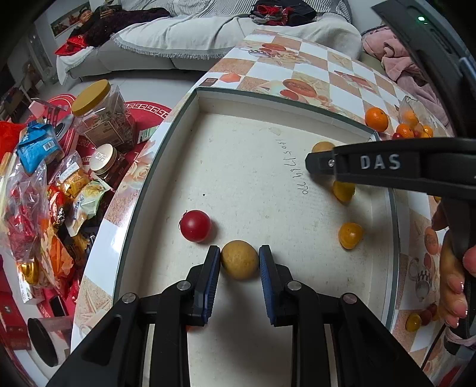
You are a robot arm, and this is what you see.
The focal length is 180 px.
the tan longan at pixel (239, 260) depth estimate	11.1 centimetres.
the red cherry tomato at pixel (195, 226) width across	2.3 centimetres.
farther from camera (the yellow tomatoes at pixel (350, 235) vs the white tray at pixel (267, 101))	The white tray.
